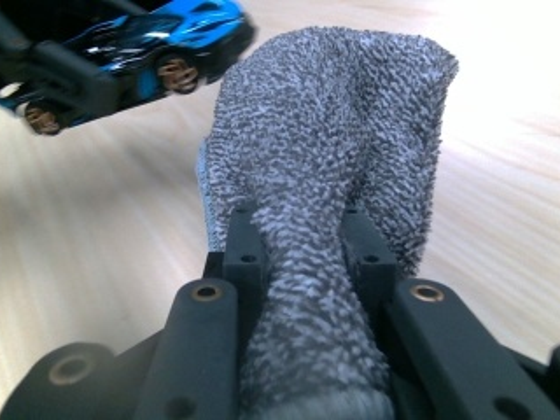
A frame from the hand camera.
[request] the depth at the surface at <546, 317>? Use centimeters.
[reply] Approx. 16.4 centimeters.
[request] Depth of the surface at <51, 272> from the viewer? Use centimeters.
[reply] Approx. 23.0 centimeters.
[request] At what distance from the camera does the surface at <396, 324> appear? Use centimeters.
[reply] Approx. 6.8 centimeters.
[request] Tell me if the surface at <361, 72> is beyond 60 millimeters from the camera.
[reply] Yes.
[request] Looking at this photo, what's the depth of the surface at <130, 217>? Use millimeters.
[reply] Approx. 249 millimeters.
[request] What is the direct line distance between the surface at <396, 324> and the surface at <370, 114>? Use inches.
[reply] Approx. 2.5 inches.
